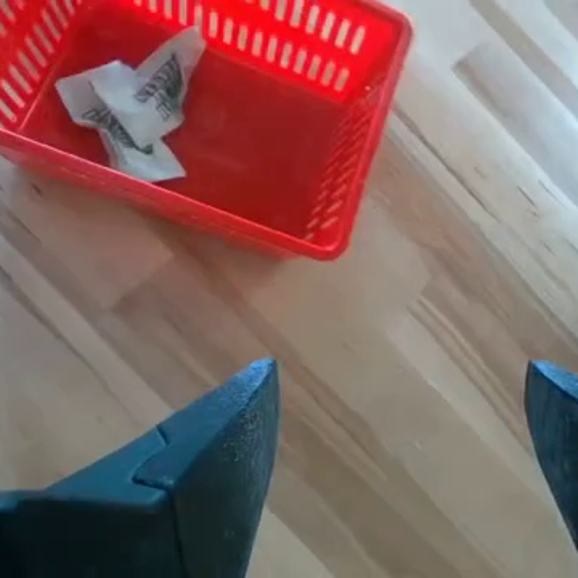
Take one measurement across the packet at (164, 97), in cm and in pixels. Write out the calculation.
Actual size ≈ 3.2 cm
Edges: (146, 58), (177, 126)
Apparent size = √((177 − 146)² + (126 − 58)²) = 75 px
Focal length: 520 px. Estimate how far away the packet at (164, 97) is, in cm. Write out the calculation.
Depth = focal length × actual size ÷ apparent size = 520 × 3.2 ÷ 75 = 22.2 cm
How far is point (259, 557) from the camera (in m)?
0.207
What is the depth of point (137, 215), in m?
0.222
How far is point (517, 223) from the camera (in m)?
0.275
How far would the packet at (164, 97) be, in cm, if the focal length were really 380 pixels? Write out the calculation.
Depth = focal length × actual size ÷ apparent size = 380 × 3.2 ÷ 75 = 16.2 cm
